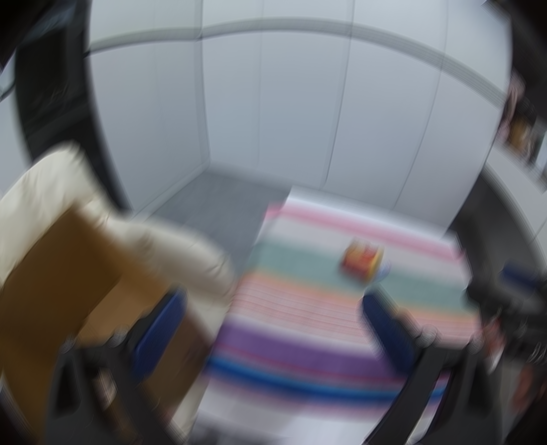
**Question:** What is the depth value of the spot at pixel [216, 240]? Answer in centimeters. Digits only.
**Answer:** 103.4

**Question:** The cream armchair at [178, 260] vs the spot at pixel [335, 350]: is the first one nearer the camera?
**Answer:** no

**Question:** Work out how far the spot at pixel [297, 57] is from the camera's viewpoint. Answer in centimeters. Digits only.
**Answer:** 78.8

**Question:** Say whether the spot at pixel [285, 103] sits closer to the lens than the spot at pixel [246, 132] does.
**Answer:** yes

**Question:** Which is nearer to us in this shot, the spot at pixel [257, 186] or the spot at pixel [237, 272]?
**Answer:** spot at pixel [237, 272]

